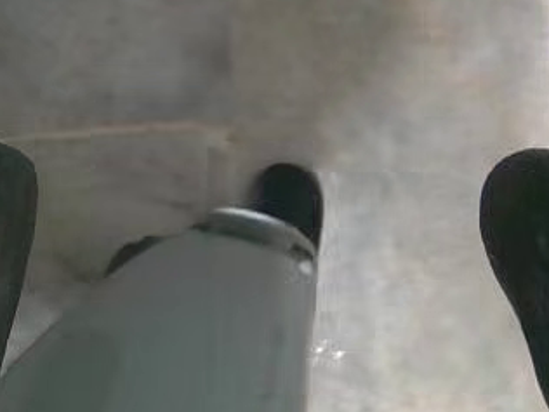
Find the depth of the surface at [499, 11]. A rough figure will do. 62 centimetres
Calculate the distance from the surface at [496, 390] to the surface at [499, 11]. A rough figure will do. 33 centimetres
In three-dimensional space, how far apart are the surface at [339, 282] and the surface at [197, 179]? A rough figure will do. 15 centimetres
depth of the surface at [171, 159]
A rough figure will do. 62 centimetres
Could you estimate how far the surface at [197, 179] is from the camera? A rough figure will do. 62 centimetres
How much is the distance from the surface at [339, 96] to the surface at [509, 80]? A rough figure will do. 15 centimetres
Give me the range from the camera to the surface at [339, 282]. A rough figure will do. 64 centimetres
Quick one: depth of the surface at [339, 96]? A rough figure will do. 62 centimetres
